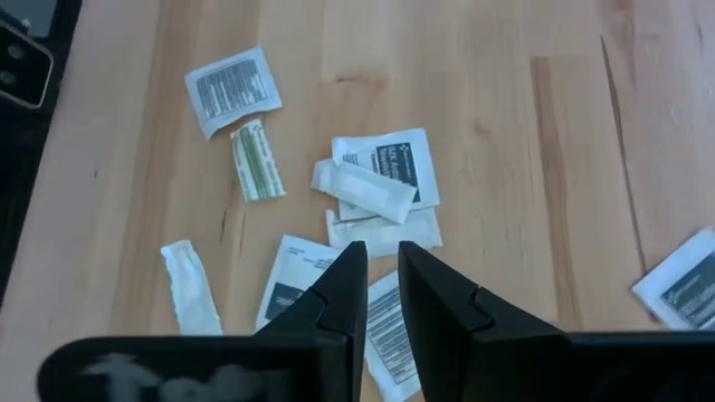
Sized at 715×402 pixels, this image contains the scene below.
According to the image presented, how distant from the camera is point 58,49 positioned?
258 mm

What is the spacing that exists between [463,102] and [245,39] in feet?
0.498

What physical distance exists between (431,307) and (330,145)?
6.28 inches

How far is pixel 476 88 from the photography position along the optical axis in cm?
22.1

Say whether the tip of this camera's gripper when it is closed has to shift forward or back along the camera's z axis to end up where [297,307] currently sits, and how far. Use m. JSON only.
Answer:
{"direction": "back", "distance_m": 0.043}

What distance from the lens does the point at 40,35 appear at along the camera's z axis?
26.3 centimetres

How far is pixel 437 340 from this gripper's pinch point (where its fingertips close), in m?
0.038

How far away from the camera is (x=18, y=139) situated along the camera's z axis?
23.9 centimetres

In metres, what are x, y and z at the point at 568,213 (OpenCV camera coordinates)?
(0.115, 0.008, 0.196)

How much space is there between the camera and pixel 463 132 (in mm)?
215

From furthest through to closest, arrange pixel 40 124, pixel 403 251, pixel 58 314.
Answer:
1. pixel 40 124
2. pixel 58 314
3. pixel 403 251

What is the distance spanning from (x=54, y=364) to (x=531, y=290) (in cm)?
19.7

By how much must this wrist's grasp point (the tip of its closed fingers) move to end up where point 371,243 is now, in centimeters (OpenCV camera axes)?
(-0.2, 0.6, 9.3)

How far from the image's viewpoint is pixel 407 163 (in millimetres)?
212

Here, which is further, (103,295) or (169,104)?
(169,104)

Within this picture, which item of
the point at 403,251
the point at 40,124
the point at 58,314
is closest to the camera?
the point at 403,251

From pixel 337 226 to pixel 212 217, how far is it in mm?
76

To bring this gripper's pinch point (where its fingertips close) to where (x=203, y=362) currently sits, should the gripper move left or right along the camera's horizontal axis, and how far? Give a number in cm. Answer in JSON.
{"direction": "left", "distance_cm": 2.5}

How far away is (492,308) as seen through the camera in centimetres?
6.6

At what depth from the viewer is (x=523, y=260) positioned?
7.57 inches

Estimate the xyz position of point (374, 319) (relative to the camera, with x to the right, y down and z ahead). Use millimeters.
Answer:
(10, 63, 191)

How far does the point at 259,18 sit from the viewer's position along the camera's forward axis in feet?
0.823

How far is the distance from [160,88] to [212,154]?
0.065 metres

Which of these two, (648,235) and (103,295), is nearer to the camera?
(648,235)

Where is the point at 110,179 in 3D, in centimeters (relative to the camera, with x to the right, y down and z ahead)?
(-15.7, -1.3, 22.9)

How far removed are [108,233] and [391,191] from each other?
0.567 feet
